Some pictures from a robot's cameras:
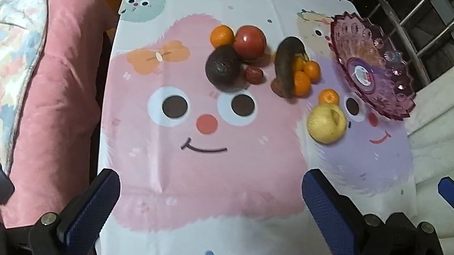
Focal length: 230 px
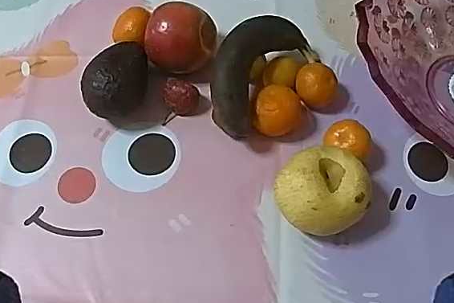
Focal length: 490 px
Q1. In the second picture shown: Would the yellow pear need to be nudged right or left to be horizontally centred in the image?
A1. Left.

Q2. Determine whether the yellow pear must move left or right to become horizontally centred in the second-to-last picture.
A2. Left.

